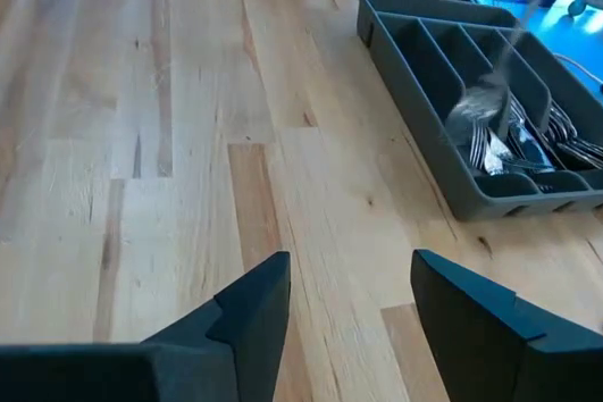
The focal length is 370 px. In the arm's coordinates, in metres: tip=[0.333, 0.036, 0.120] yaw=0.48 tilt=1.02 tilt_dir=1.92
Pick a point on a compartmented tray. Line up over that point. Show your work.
Compartmented tray: pixel (432, 49)
Going straight down, the gripper lands at: (289, 373)
Gap right in the image ≈ 0.134 m
Gap up in the image ≈ 0.329 m
Image right, in the arm's axes = (cos(yaw), sin(yaw)) = (cos(0.48), sin(0.48)) = (0.887, 0.462)
Image up, in the arm's axes = (-sin(yaw), cos(yaw)) = (-0.462, 0.887)
Move = gap right × image right + gap up × image up = 0.134 × (0.887, 0.462) + 0.329 × (-0.462, 0.887) = (-0.033, 0.354) m
Target = tip + move = (0.333, 0.036) + (-0.033, 0.354) = (0.300, 0.390) m
Distance to move = √((-0.033)² + 0.354²) = 0.356 m
Lined up to begin with (within 0.02 m)? 0.356 ≥ 0.02, so no
